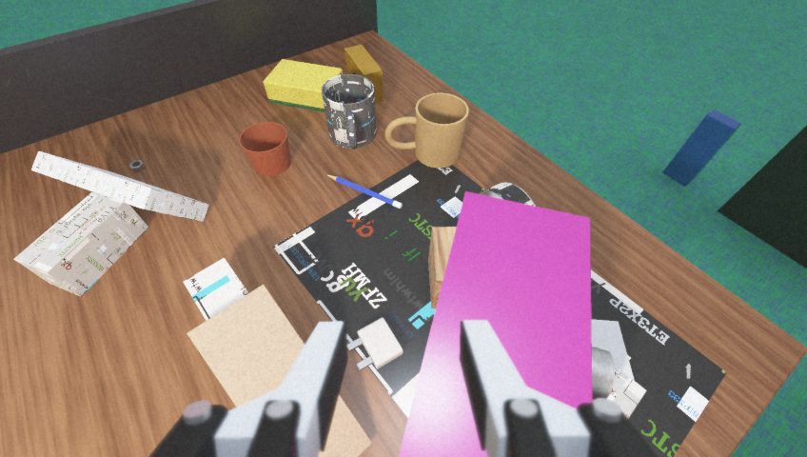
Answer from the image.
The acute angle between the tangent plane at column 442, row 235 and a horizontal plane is 0 degrees.
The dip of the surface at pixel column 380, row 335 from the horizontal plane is 0 degrees.
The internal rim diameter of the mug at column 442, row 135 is 64 mm.
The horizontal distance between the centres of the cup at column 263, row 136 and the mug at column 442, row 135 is 240 mm.
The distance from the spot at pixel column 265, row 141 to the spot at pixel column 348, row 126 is 133 mm.
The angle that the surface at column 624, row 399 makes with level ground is 0 degrees.
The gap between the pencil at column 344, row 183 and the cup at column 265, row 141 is 60 mm.
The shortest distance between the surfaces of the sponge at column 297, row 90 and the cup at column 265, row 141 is 99 mm.
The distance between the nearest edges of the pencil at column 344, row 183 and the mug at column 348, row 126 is 45 mm.
